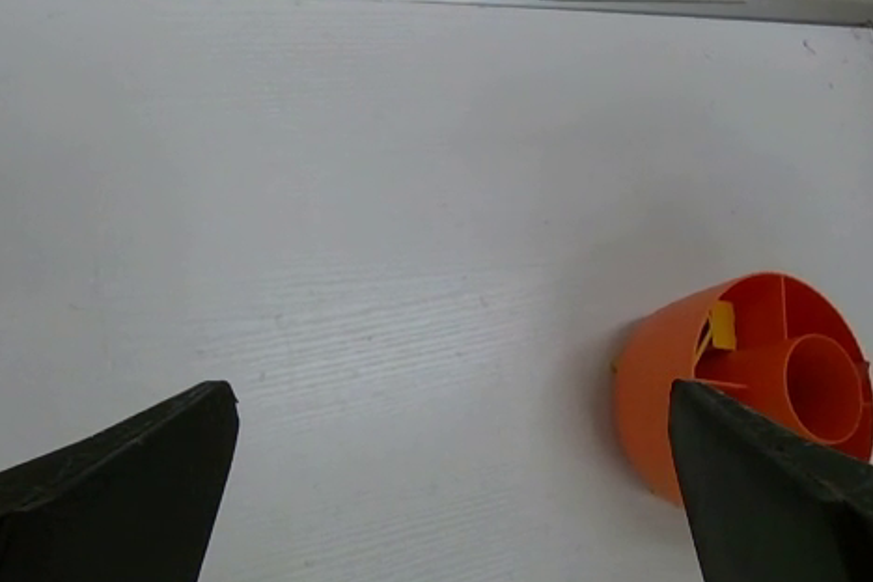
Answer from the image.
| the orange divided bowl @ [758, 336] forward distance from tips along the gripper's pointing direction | 7.4 inches |
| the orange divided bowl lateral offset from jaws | 7.1 inches to the right |
